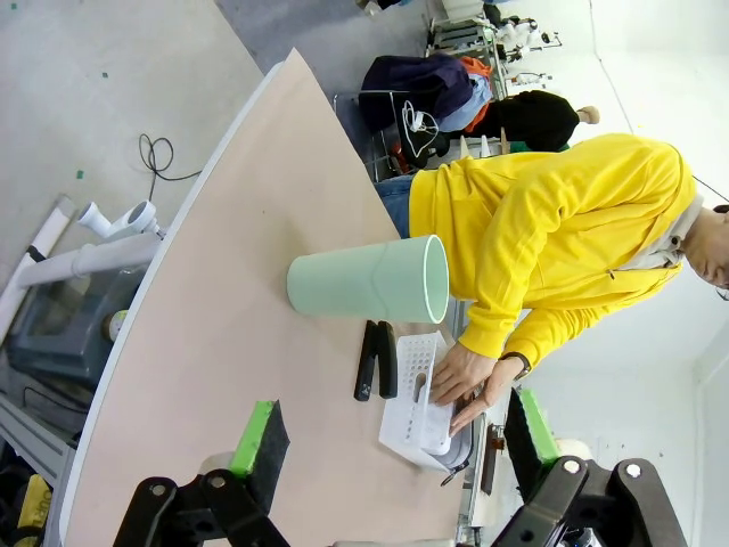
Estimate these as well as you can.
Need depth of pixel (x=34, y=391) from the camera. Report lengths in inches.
30.9 inches
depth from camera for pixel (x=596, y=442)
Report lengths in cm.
322.2 centimeters
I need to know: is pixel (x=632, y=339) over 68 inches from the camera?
Yep
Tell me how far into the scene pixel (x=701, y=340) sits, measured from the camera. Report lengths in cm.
265.9 centimeters
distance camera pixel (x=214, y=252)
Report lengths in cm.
35.0 centimeters
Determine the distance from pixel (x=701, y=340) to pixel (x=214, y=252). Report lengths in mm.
3726 millimeters
